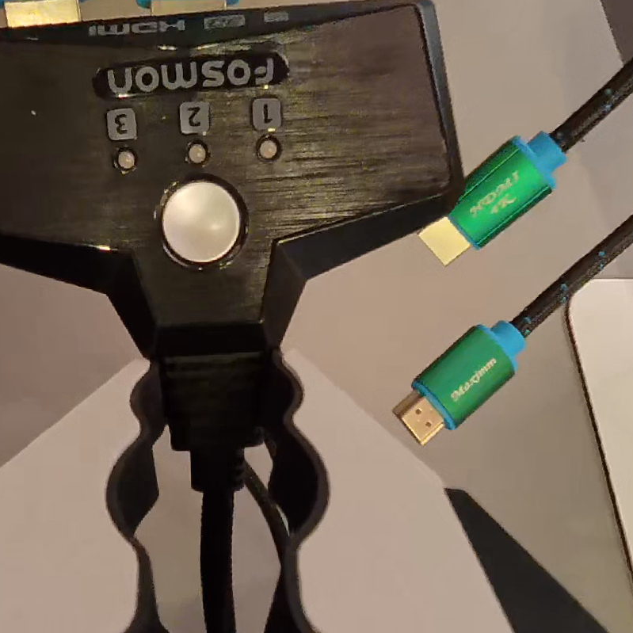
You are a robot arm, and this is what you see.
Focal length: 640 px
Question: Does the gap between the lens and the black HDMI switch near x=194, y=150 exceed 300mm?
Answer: nope

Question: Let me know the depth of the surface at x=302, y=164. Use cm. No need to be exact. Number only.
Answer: 12

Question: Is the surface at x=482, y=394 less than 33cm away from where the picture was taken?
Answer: yep

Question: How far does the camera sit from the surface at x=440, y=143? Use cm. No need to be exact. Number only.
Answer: 13

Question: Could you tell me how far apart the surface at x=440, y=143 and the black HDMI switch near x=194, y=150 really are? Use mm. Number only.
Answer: 46

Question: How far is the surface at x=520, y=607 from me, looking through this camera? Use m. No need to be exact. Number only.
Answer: 0.08

